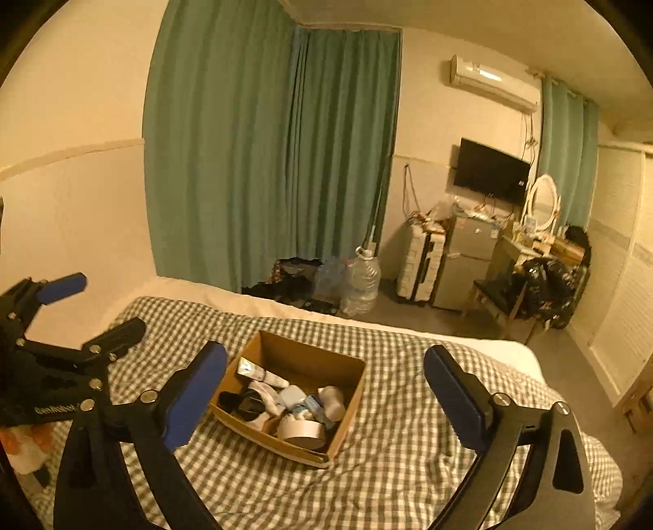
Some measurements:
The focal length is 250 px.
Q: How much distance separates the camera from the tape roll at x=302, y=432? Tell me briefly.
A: The camera is 0.3 meters from the tape roll at x=302, y=432.
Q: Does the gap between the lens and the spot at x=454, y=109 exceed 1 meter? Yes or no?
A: yes
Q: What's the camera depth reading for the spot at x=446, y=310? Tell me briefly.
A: Maybe 2.0 meters.
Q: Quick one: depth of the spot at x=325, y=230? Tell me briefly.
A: The spot at x=325, y=230 sits about 2.4 meters away.
